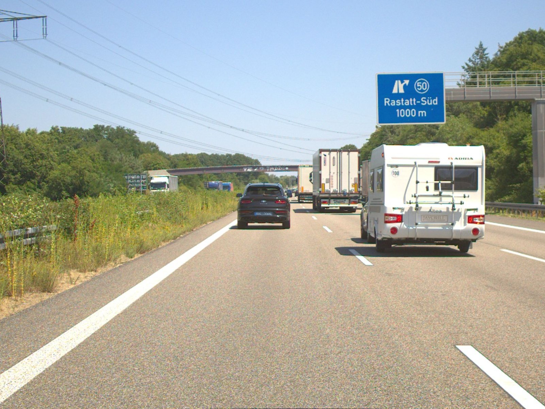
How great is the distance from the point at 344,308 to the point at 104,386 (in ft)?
19.7

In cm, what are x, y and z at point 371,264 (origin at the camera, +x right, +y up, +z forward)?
(194, -117, 2285)

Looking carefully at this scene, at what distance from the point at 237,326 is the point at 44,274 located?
213 inches

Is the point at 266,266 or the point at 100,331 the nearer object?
the point at 100,331

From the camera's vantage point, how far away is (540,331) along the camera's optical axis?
1242 centimetres

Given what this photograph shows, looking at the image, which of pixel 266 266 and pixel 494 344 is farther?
pixel 266 266

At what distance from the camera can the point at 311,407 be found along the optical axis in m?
8.10

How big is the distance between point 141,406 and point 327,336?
4088 millimetres

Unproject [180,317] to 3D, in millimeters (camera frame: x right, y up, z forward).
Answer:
(-1087, -1317, 13783)

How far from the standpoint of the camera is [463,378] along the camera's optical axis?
9.28m

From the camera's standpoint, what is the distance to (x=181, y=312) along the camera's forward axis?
1428 centimetres

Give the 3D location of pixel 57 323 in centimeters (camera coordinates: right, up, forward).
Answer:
(-237, -130, 1295)

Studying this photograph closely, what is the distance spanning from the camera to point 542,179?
2790 inches

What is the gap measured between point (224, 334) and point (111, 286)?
19.8 feet

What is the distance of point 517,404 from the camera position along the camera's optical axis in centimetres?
823

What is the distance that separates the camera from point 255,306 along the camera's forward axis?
48.9ft

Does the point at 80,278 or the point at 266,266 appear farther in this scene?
the point at 266,266

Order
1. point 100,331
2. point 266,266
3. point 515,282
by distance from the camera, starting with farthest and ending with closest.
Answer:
point 266,266 > point 515,282 > point 100,331

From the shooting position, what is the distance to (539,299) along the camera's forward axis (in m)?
15.9

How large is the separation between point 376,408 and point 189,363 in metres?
2.61

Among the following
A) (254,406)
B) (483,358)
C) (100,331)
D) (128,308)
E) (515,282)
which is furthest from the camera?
(515,282)

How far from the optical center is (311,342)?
1145 cm

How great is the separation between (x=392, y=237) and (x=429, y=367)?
53.4 ft
